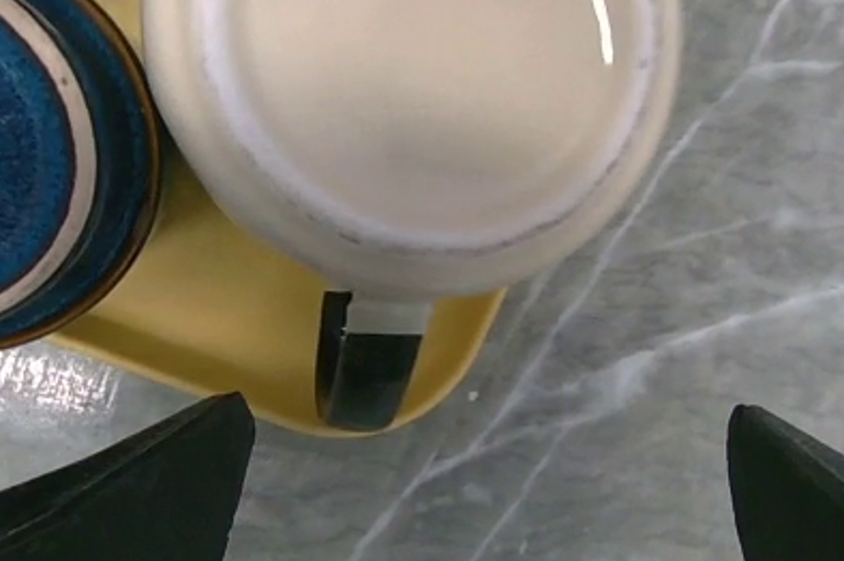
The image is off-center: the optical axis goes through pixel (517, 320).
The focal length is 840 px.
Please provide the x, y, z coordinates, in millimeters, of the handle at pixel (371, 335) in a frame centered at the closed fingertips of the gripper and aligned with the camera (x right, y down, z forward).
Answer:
(-18, -15, -9)
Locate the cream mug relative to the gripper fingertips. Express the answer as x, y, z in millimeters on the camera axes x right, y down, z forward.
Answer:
(-9, -60, -29)
